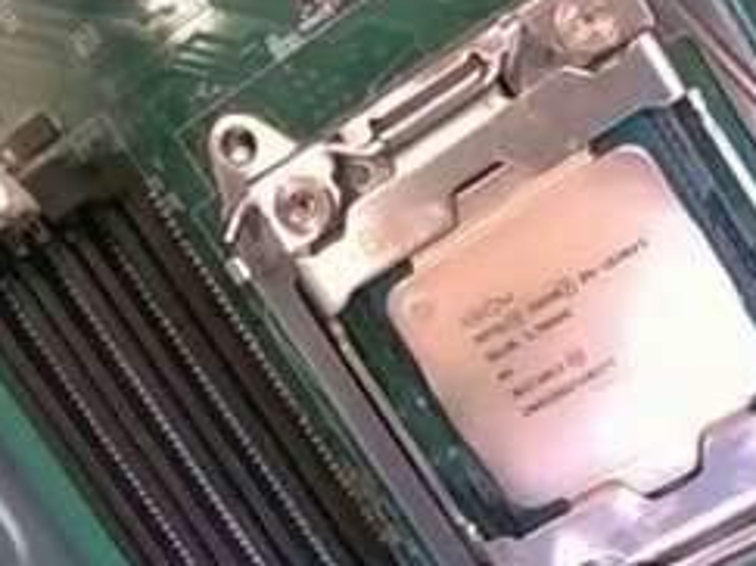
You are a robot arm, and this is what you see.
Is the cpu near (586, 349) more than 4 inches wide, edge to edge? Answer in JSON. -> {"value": false}
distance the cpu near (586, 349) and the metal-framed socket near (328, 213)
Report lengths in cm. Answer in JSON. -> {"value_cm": 4.0}
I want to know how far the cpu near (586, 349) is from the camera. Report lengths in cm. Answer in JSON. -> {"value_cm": 16.8}
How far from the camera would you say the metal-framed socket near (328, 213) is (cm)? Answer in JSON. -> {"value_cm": 17.0}
